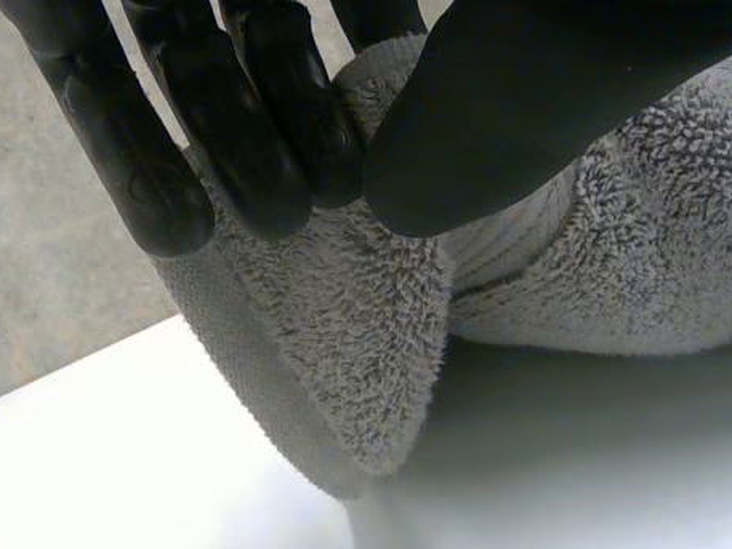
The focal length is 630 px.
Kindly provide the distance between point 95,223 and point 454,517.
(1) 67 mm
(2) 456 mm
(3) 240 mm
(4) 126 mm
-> 2
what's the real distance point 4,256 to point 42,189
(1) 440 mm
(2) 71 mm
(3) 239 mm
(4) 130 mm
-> 2
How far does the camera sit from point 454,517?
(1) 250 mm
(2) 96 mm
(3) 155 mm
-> 1
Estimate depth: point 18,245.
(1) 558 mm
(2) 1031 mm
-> 1
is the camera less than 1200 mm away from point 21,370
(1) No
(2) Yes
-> 2
